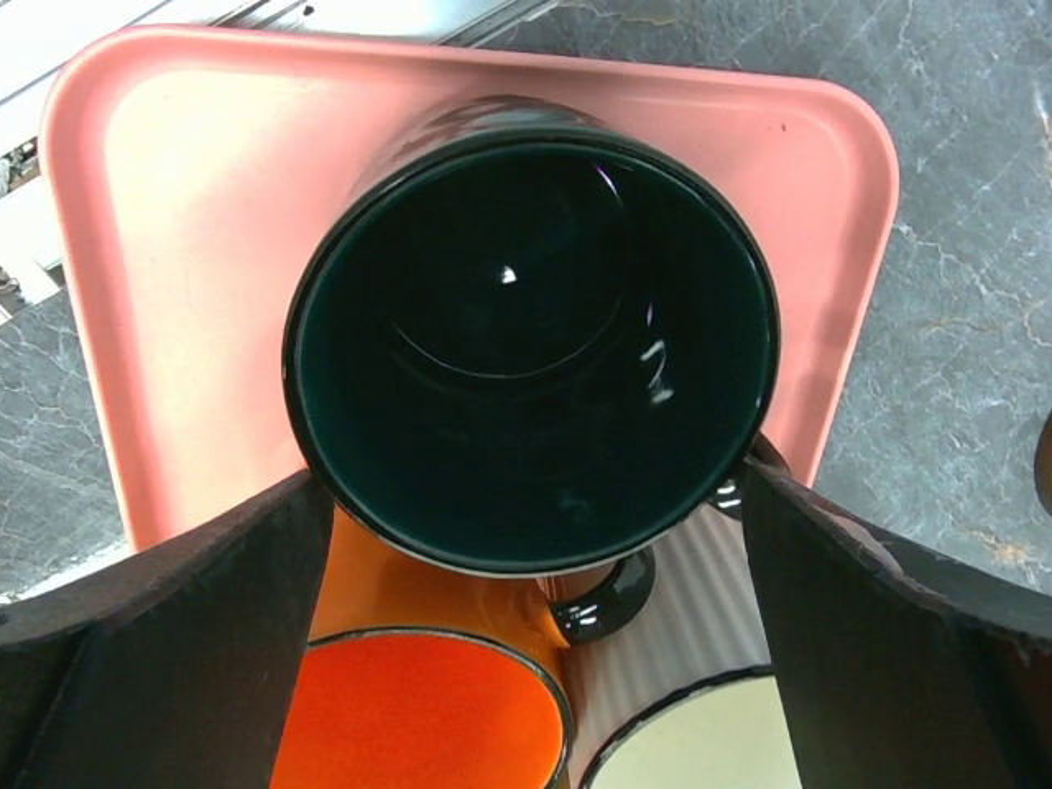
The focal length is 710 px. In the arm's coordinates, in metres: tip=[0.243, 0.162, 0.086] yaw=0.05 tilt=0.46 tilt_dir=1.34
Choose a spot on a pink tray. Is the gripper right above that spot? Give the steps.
Pink tray: pixel (219, 130)
Where the gripper would land: (513, 406)
Offset right in the picture ~ -0.068 m
Offset up in the picture ~ 0.065 m
Picture right, in the arm's axes = (cos(yaw), sin(yaw)) = (cos(0.05), sin(0.05)) = (0.999, 0.050)
Picture up, in the arm's axes = (-sin(yaw), cos(yaw)) = (-0.050, 0.999)
Move = offset right * picture right + offset up * picture up = -0.068 * (0.999, 0.050) + 0.065 * (-0.050, 0.999) = (-0.071, 0.062) m
Target = tip + move = (0.243, 0.162) + (-0.071, 0.062) = (0.172, 0.224) m
Distance to move = sqrt((-0.071)**2 + 0.062**2) = 0.094 m
Lined up (within 0.02 m)? 0.094 >= 0.02, so no
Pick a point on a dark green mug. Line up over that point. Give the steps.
Dark green mug: pixel (533, 346)
Where the gripper would land: (513, 406)
Offset right in the picture ~ 0.008 m
Offset up in the picture ~ 0.009 m
Picture right, in the arm's axes = (cos(yaw), sin(yaw)) = (cos(0.05), sin(0.05)) = (0.999, 0.050)
Picture up, in the arm's axes = (-sin(yaw), cos(yaw)) = (-0.050, 0.999)
Move = offset right * picture right + offset up * picture up = 0.008 * (0.999, 0.050) + 0.009 * (-0.050, 0.999) = (0.008, 0.009) m
Target = tip + move = (0.243, 0.162) + (0.008, 0.009) = (0.251, 0.171) m
Distance to move = sqrt(0.008**2 + 0.009**2) = 0.012 m
Lined up before moving (within 0.02 m)? 0.012 < 0.02, so yes
